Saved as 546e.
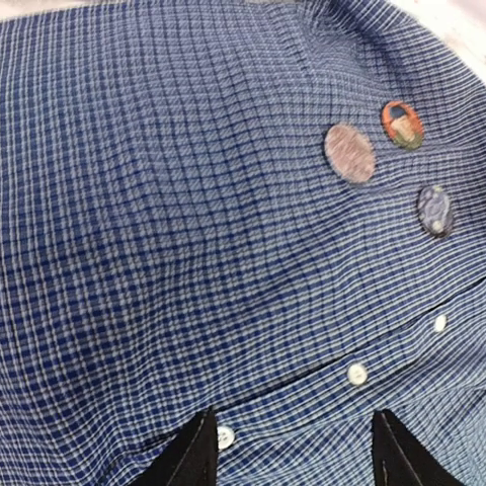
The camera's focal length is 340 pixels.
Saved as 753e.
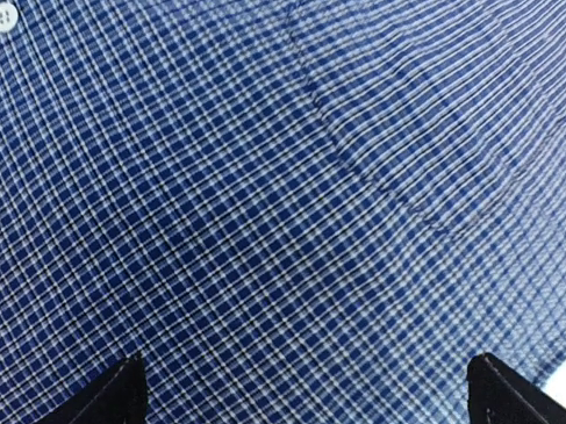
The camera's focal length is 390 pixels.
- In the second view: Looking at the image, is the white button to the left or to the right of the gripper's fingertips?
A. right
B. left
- B
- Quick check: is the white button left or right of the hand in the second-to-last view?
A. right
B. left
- A
